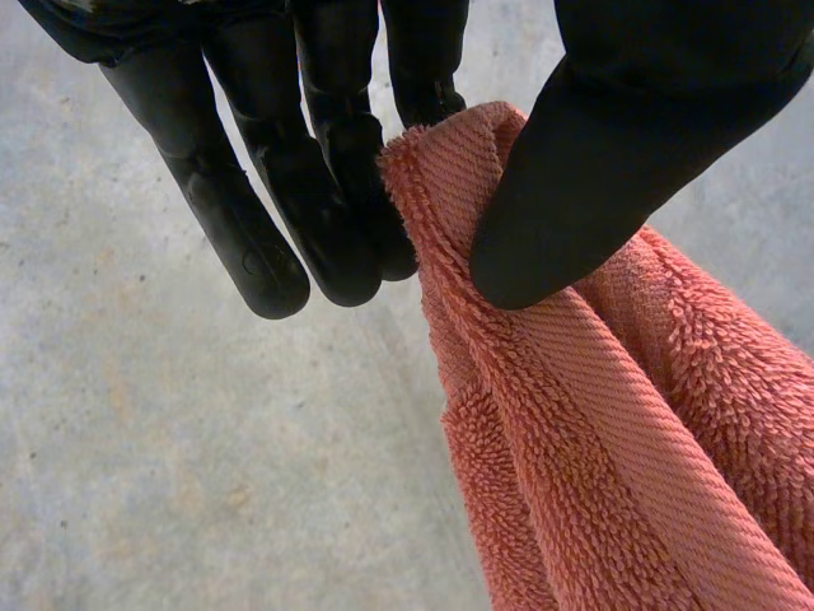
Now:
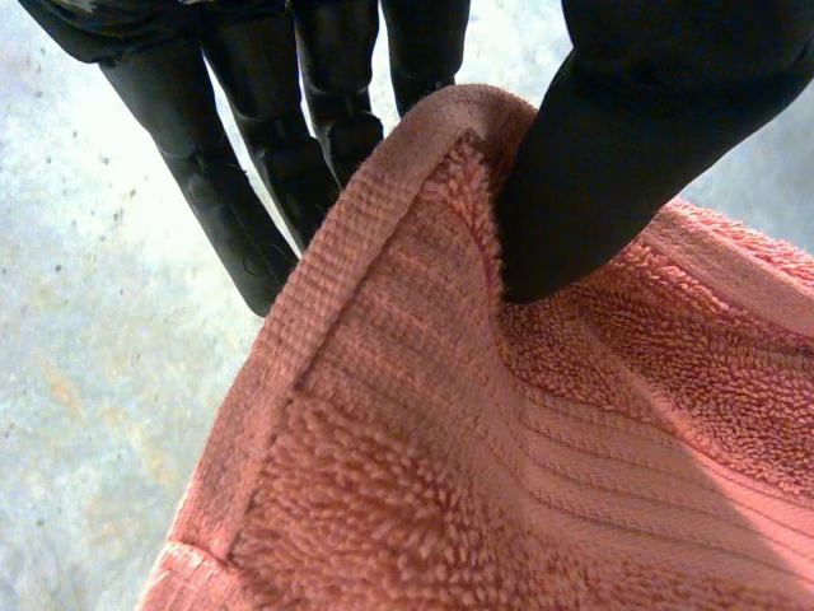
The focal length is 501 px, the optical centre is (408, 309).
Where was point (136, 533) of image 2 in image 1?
[150, 557]
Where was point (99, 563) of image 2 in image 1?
[107, 578]
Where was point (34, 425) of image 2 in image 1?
[83, 424]
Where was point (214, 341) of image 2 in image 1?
[268, 376]
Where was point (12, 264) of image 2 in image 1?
[103, 266]
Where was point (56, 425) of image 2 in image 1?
[102, 429]
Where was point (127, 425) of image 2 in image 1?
[167, 443]
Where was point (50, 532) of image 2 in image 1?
[70, 536]
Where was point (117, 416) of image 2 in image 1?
[160, 432]
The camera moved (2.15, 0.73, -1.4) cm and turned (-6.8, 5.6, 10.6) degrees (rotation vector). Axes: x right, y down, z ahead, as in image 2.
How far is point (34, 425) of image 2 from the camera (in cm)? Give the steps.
Match in image 1: (83, 424)
Lens distortion: small
Without the rotation = (83, 424) rotated by (6.8, -5.6, -10.6) degrees = (42, 433)
Disparity in x = 42 − 34 = 8 px, too small to triangulate
Depth ≈ 62.1 cm
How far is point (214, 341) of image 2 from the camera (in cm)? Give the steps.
Match in image 1: (268, 376)
Lens distortion: small
Without the rotation = (268, 376) rotated by (6.8, -5.6, -10.6) degrees = (226, 347)
Disparity in x = 226 − 214 = 12 px
Pixels from centre = 226 − 408 = -182 px
Depth = (focal length × move right − pixels from centre × move ahead) / disparity = (501 × 2.15 − (-182) × (-1.4)) / 12 = (1077.15 − 254.8) / 12 = 822.35 / 12 = 68.5 cm
